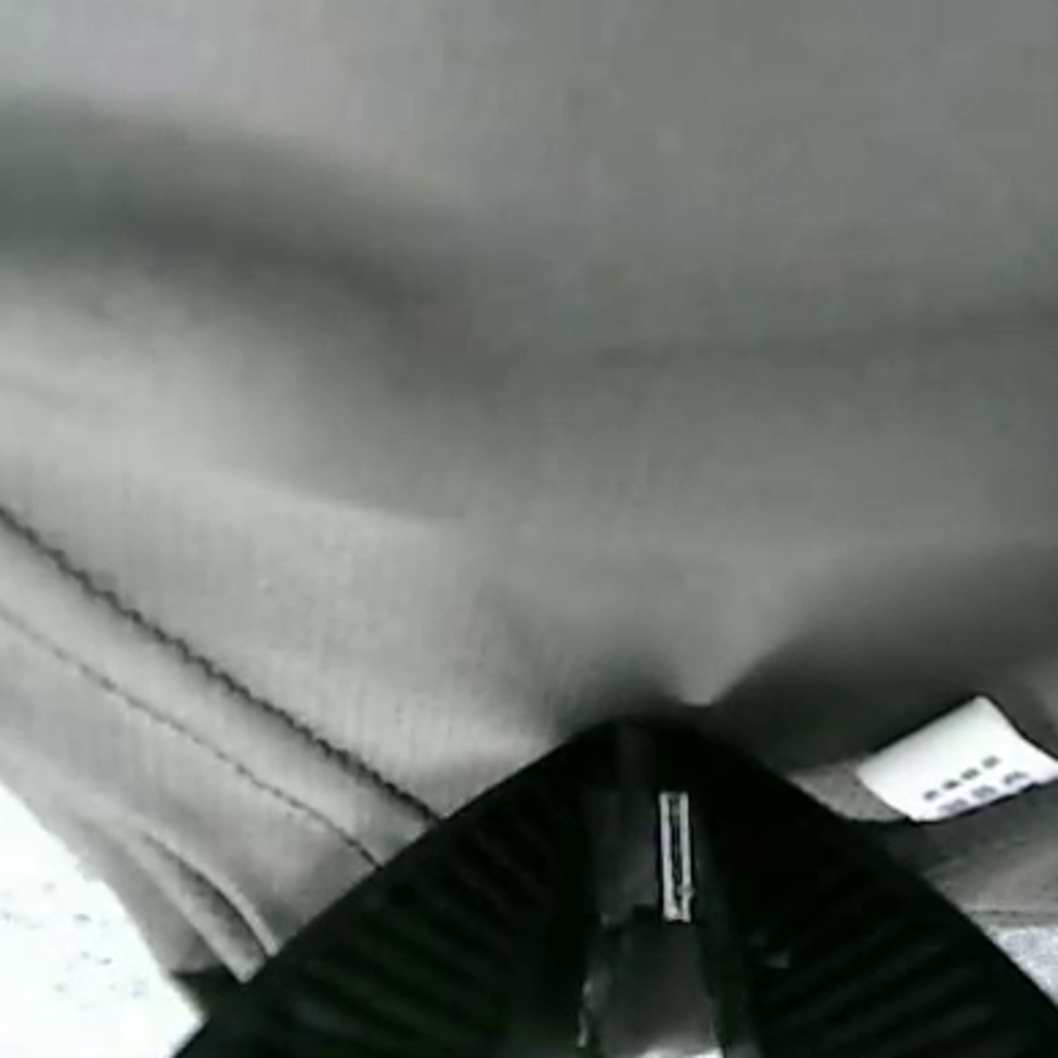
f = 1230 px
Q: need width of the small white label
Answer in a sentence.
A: It's about 20 millimetres across.
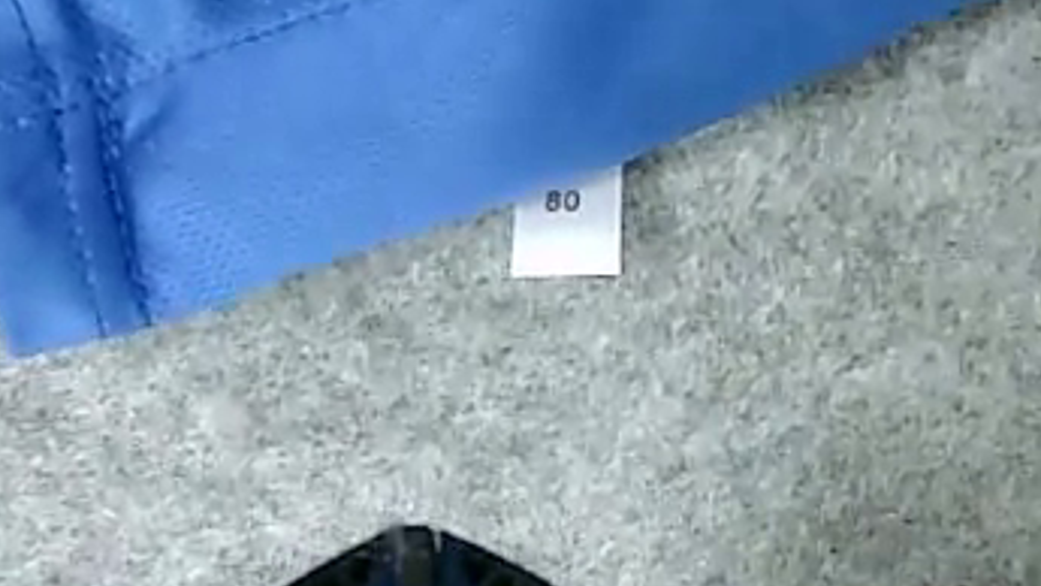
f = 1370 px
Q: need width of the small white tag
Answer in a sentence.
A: It's about 14 millimetres across.
